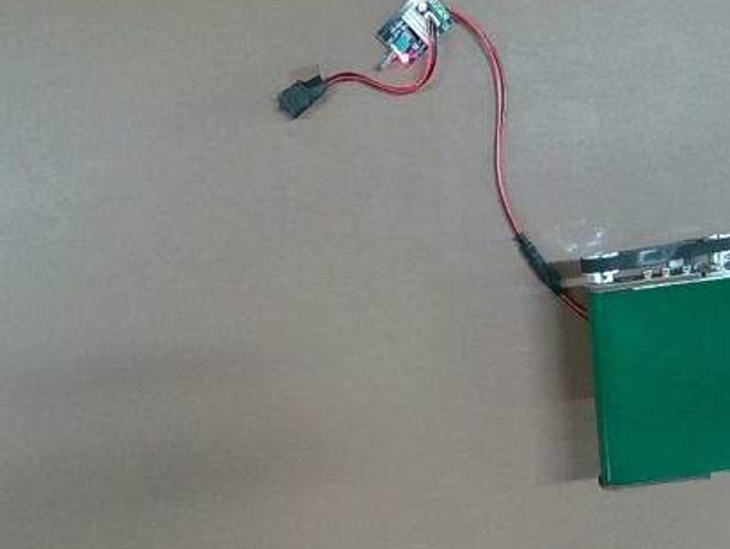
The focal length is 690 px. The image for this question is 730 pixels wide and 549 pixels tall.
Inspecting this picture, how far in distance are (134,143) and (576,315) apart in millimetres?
384

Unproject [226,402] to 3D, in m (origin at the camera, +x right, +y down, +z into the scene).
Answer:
(-0.117, 0.108, 0.576)

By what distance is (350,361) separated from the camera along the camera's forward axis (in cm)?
57.2

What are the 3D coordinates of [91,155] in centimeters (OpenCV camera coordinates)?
(-21.8, -9.4, 55.9)

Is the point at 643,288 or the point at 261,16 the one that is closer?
the point at 643,288

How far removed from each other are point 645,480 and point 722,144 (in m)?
0.273

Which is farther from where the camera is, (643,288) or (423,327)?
(423,327)

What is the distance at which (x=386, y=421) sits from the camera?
57.6cm

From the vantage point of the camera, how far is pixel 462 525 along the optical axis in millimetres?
584

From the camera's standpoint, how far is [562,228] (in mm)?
559

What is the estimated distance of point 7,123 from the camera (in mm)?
558

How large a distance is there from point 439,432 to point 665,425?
179mm

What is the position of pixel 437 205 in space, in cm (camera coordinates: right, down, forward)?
(5.9, -5.5, 55.9)

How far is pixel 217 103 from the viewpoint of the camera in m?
0.554

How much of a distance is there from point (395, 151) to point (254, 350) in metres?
0.199

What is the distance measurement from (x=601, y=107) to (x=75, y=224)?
431mm

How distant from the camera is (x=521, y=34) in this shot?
1.790ft

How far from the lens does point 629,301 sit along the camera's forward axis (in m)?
0.495

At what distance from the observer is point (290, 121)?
1.820 ft

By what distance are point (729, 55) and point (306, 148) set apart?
1.112ft

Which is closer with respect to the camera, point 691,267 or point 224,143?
point 691,267
